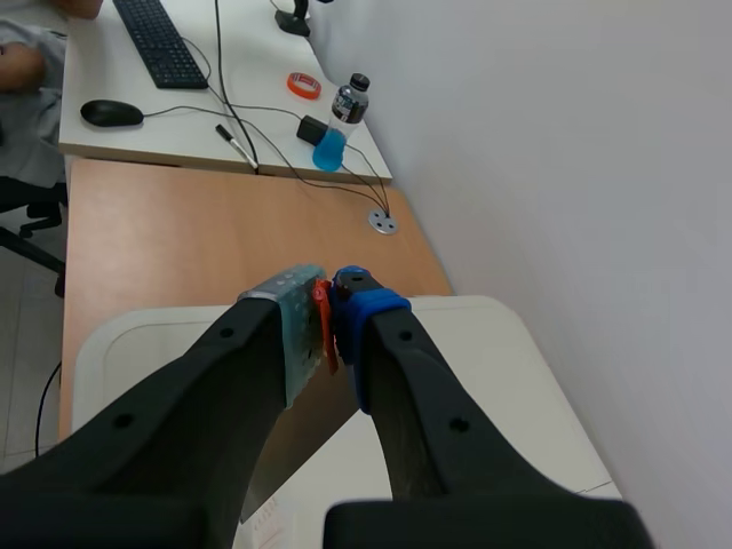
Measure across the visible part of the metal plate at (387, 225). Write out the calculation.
Physical size ≈ 6.8 cm
Edges: (370, 215), (396, 230)
Size in the image = sqrt((396 - 370)^2 + (230 - 215)^2) = 30 px
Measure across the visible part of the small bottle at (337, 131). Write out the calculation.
Physical size ≈ 22.2 cm
Edges: (321, 169), (363, 75)
Size in the image = sqrt((363 - 321)^2 + (169 - 75)^2) = 103 px
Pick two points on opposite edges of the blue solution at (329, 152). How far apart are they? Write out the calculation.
Physical size ≈ 9.0 cm
Edges: (324, 169), (337, 130)
Size in the image = sqrt((337 - 324)^2 + (169 - 130)^2) = 41 px
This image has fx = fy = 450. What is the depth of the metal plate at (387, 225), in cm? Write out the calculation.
Depth = focal length * physical size / size in the image = 450 * 6.8 / 30 = 102.0 cm
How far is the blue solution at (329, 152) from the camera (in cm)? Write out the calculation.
Depth = focal length * physical size / size in the image = 450 * 9.0 / 41 = 98.8 cm
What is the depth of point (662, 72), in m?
0.58
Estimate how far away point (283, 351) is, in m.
0.11
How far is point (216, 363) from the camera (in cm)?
7.9
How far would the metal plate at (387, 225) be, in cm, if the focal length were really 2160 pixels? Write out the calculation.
Depth = focal length * physical size / size in the image = 2160 * 6.8 / 30 = 489.6 cm
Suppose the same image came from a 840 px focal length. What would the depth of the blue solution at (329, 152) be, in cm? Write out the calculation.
Depth = focal length * physical size / size in the image = 840 * 9.0 / 41 = 184.4 cm
